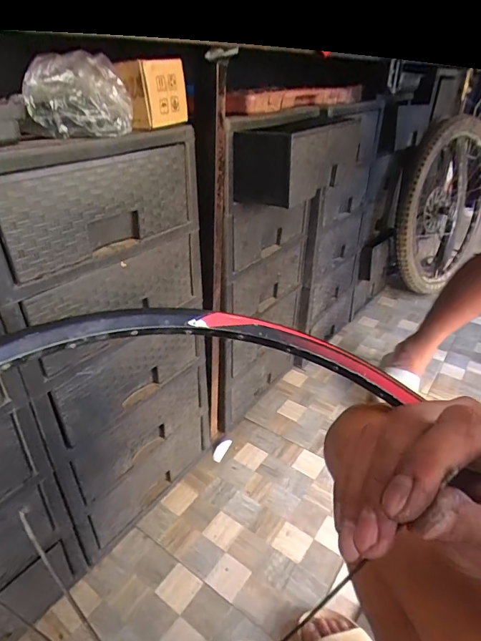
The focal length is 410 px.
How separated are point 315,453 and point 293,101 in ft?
2.722

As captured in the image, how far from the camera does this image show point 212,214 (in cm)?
77.1

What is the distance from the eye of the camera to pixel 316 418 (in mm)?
1170

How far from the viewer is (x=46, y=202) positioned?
0.491 metres

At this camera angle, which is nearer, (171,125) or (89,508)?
(171,125)

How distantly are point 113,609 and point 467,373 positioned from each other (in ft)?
3.939

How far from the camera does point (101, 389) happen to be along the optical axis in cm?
67.1

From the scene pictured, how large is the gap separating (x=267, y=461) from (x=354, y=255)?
775 mm

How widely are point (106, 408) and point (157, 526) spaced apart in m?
0.351

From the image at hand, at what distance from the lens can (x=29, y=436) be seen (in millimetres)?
590

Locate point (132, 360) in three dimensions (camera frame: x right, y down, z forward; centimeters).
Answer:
(-18.8, 6.9, 70.6)

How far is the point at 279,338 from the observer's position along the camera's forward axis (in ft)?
1.417

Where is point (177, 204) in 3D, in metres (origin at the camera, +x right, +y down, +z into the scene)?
(-0.104, -0.192, 0.670)

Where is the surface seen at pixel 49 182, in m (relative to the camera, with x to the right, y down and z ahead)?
(-0.227, -0.164, 0.482)

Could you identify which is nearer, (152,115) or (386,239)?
(152,115)

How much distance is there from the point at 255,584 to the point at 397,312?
51.11 inches

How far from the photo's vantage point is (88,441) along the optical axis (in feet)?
2.269

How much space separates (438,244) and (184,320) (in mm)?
2260

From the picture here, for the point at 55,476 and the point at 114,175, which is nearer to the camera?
the point at 114,175

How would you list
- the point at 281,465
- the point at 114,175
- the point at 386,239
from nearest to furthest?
the point at 114,175
the point at 281,465
the point at 386,239

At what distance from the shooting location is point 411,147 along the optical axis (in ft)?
4.884

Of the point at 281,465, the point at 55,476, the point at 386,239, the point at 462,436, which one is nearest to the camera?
the point at 462,436

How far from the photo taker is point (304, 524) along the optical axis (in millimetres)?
898
